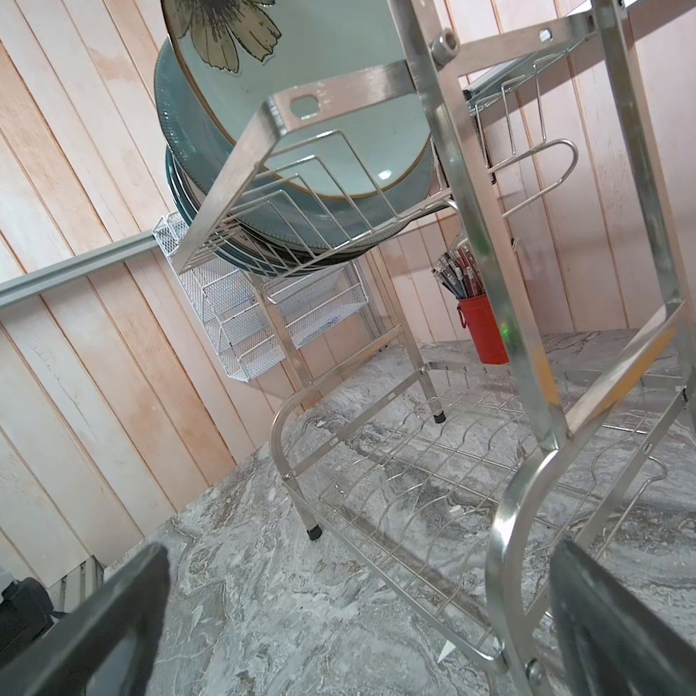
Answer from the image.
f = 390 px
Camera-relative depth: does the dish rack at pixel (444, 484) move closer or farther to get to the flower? closer
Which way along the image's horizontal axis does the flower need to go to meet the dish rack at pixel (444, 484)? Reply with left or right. right
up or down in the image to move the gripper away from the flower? down
